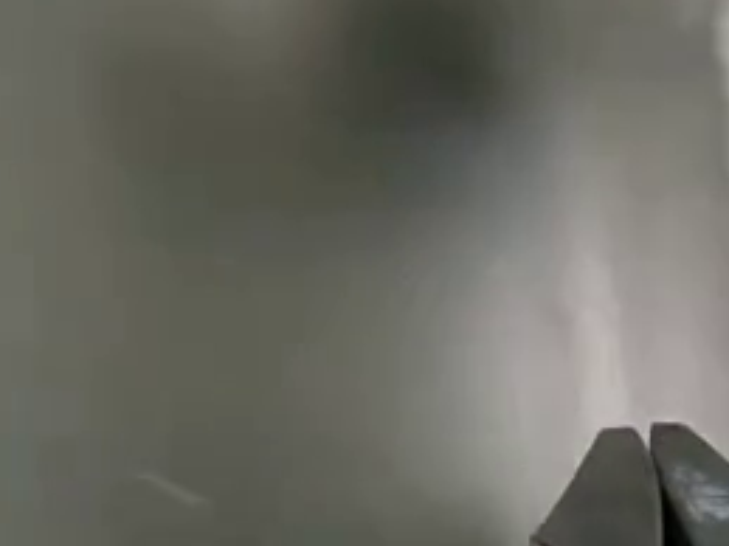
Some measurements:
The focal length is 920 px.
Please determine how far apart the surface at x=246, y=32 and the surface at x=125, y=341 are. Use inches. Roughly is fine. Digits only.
3

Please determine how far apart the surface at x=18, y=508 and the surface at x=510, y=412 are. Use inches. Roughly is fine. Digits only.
3

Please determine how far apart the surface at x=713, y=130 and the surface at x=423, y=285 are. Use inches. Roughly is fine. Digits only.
3

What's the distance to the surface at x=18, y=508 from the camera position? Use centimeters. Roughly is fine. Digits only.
17

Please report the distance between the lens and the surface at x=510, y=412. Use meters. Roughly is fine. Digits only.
0.17

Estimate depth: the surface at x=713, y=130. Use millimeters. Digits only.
188

